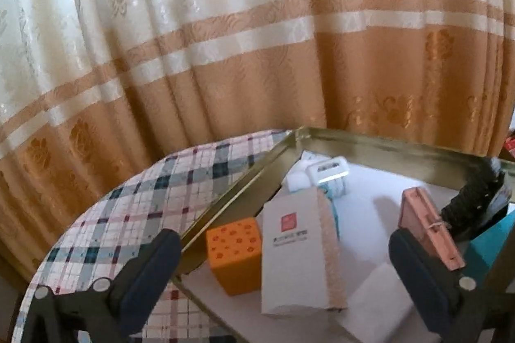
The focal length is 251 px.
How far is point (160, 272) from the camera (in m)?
0.081
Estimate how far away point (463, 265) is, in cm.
10.7
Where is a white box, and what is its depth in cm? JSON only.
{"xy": [296, 257], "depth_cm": 13.4}
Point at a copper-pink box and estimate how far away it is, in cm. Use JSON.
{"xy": [431, 224], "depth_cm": 13.6}
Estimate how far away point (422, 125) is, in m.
0.570
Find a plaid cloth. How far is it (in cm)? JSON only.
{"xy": [136, 207], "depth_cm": 27.0}
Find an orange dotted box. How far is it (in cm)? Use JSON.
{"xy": [237, 250], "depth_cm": 15.5}
